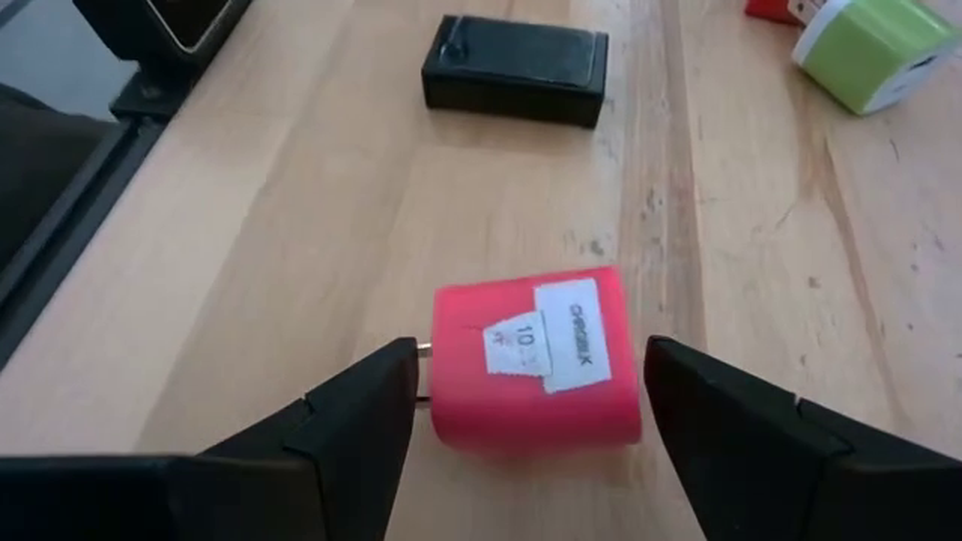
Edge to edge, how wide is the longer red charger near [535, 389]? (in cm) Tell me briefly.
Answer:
About 3.9 cm.
